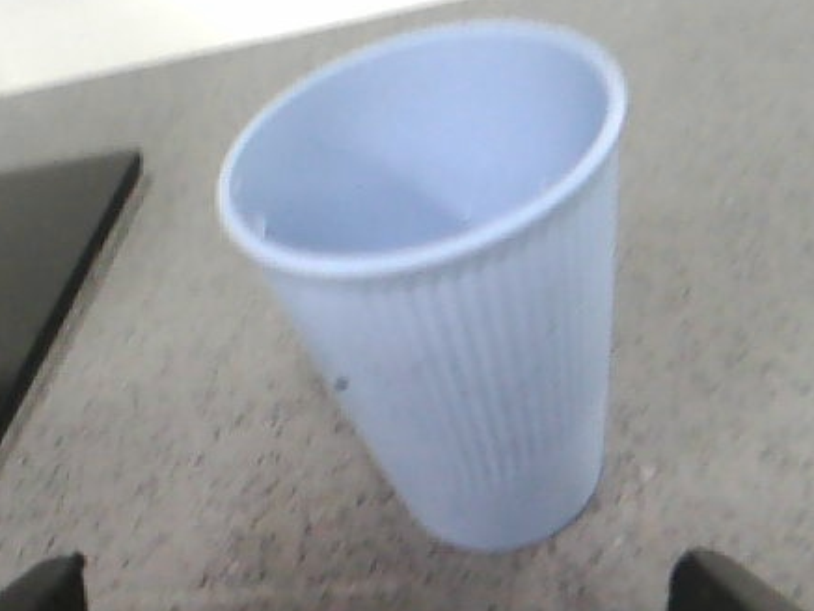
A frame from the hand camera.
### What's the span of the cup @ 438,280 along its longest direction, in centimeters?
Somewhere around 11.5 centimeters.

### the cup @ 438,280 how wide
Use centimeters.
Something like 7.3 centimeters.

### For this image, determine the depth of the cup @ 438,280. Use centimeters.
Depth: 16.0 centimeters.

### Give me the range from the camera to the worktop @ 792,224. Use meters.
It's roughly 0.295 meters from the lens.

